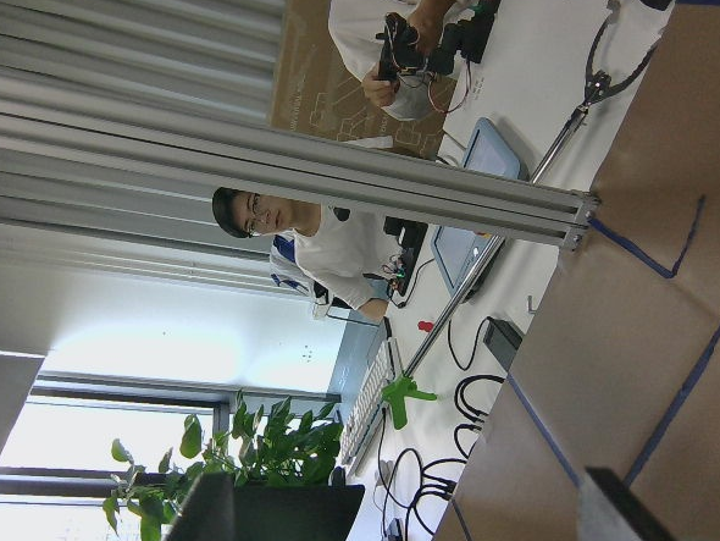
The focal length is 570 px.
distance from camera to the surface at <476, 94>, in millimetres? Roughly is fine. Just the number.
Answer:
1166
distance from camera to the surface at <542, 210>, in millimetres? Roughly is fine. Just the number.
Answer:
629
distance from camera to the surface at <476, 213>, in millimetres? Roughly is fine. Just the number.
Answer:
614
